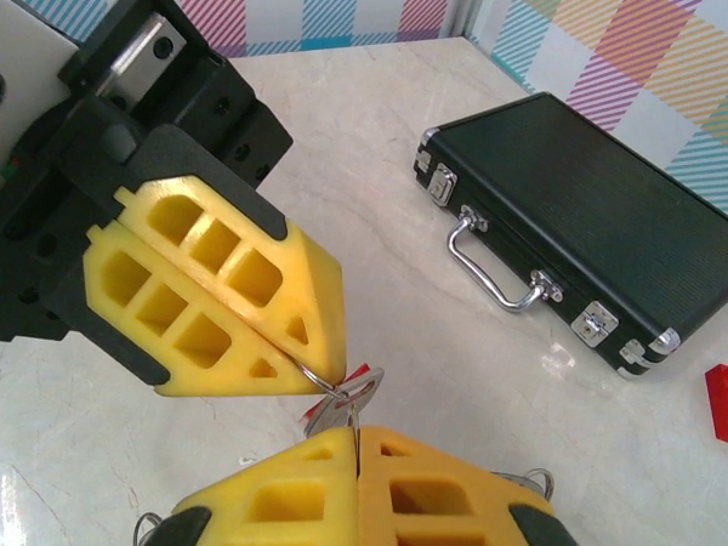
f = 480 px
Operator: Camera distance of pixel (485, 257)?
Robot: It's about 476 millimeters away.
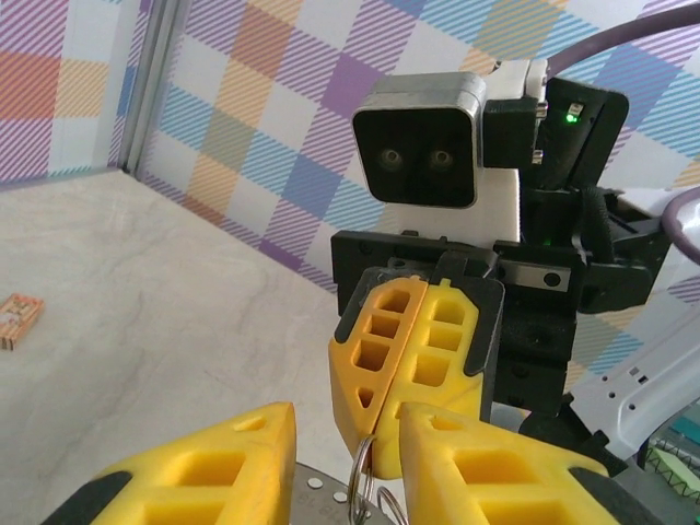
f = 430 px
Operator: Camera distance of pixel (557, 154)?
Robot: It's about 207 millimeters away.
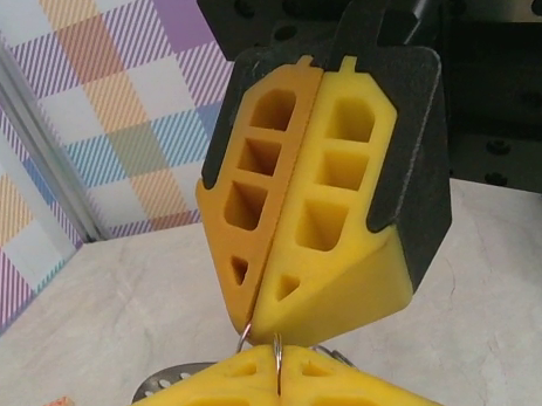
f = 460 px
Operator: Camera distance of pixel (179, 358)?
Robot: It's about 477 millimeters away.
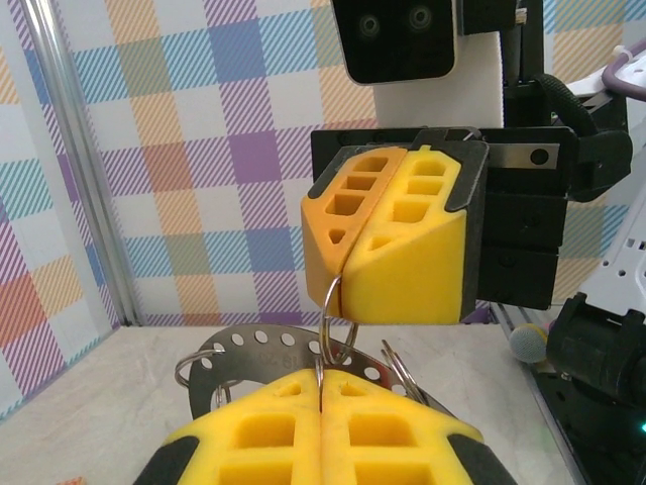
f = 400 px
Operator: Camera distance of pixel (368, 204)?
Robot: It's about 113 millimeters away.
